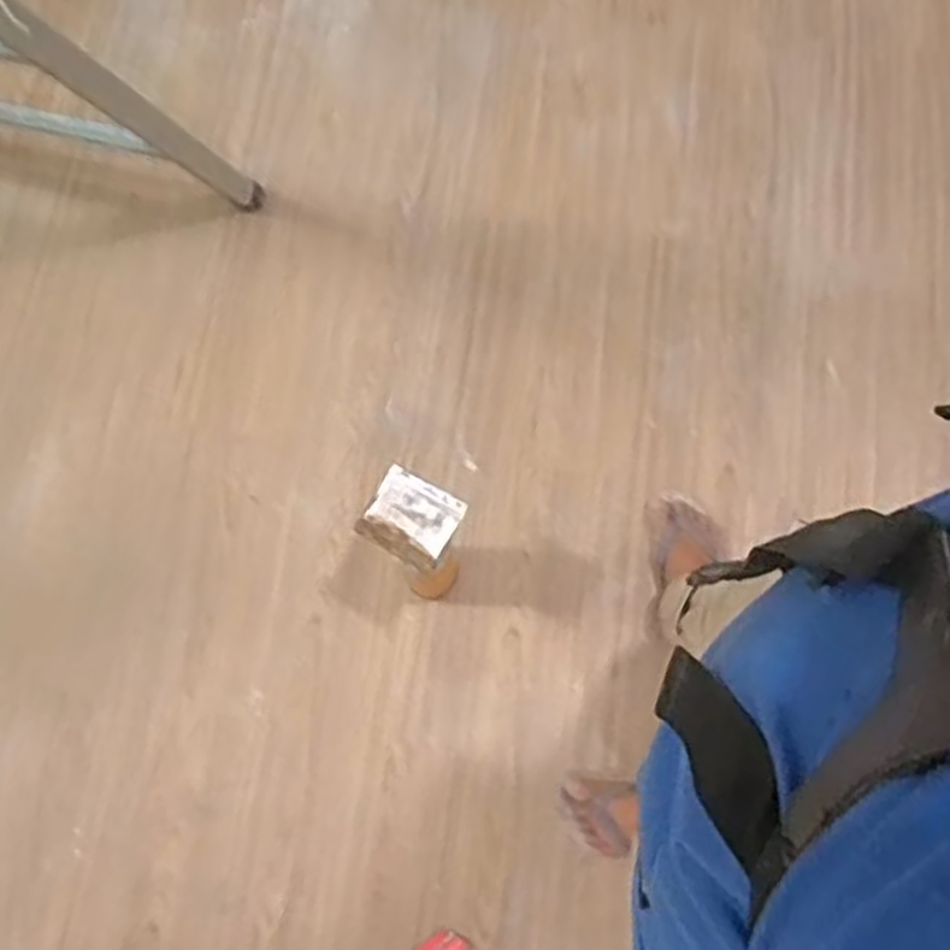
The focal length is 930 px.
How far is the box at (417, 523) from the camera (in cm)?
111.7
